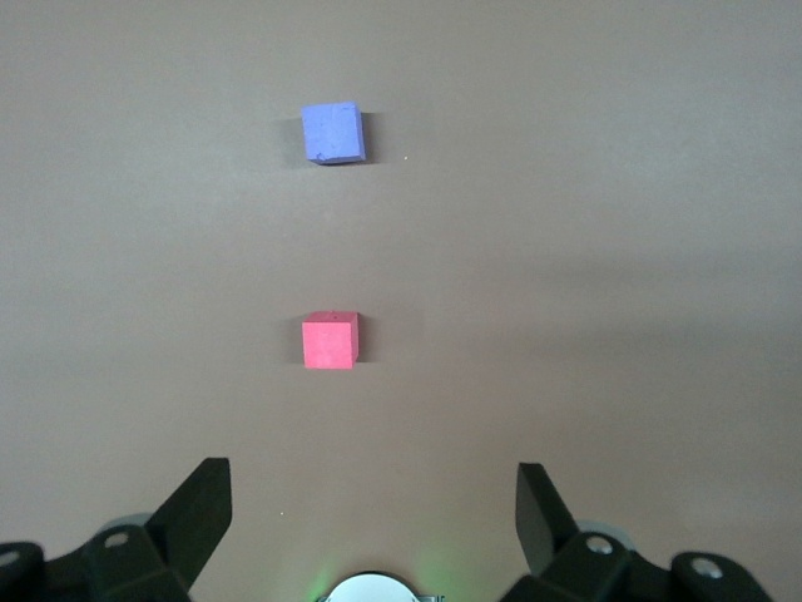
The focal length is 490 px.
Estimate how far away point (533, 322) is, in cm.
64.2
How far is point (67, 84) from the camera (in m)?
0.600
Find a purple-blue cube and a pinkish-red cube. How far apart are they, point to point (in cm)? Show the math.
Purple-blue cube: pixel (332, 126), depth: about 54.6 cm
Pinkish-red cube: pixel (330, 331), depth: about 59.1 cm
Gap in the image plane: about 23.4 cm
Depth gap = 59.1 - 54.6 = 4.5 cm
Straight-line distance = sqrt(gap in the image plane^2 + depth gap^2) = sqrt(23.4^2 + 4.5^2) = 23.8 cm
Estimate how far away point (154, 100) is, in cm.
60.0
